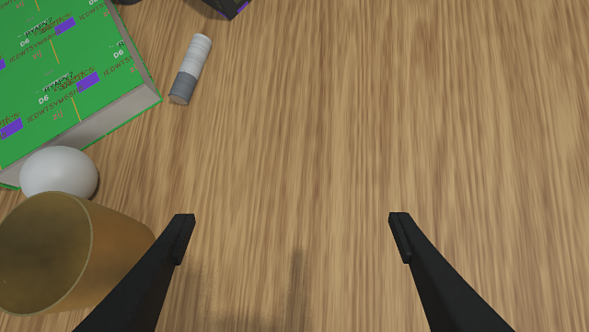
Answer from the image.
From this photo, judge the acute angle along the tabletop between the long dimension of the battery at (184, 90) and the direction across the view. 74°
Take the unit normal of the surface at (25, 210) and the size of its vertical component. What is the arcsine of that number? 1°
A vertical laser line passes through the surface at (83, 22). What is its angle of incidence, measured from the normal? 0°
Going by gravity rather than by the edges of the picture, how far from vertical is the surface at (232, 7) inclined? 0°
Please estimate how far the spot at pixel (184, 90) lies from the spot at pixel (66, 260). 6.4 inches
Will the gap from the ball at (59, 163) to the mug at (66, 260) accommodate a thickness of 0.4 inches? yes
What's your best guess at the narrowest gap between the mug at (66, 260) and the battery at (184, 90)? 4.2 inches
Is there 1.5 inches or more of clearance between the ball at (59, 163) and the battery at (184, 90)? yes
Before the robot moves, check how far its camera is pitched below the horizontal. 69°
